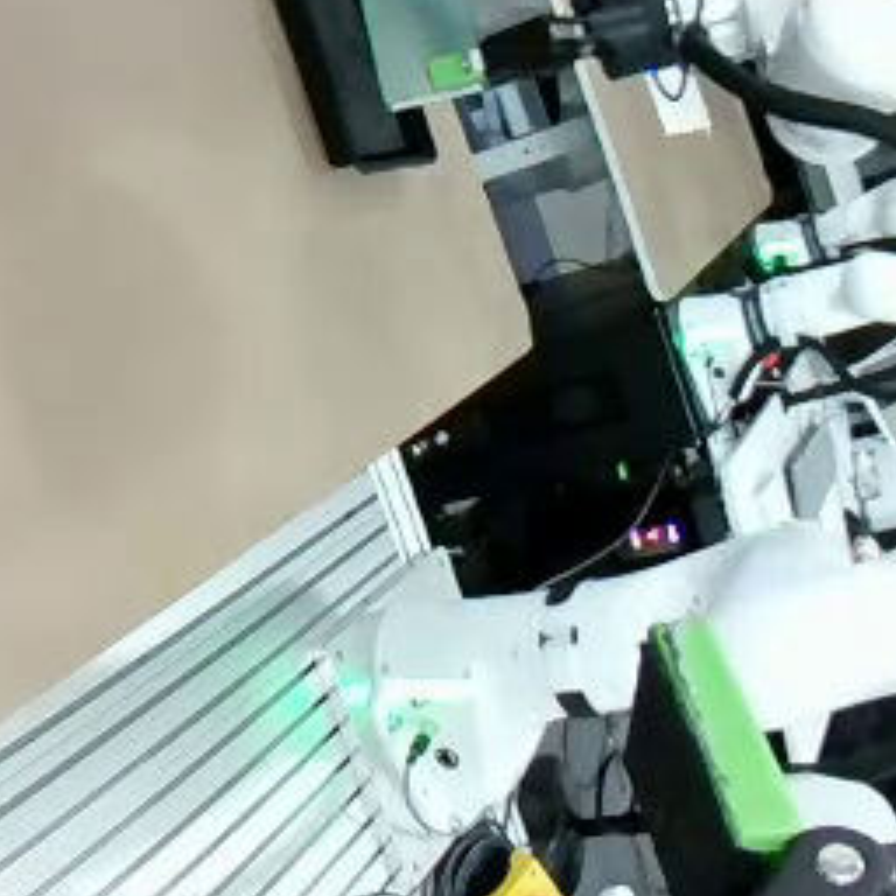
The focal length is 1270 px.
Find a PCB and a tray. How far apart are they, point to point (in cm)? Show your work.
PCB: at (418, 19), depth ≈ 96.0 cm
Tray: at (327, 75), depth ≈ 94.0 cm
Difference across the image ≈ 8.6 cm
Depth difference = 96.0 − 94.0 = 2.0 cm
Total distance = √(difference across the image² + depth difference²) = √(8.6² + 2.0²) = 8.8 cm
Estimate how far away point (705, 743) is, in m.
0.121
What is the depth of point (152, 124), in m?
0.779
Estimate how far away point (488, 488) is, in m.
2.235
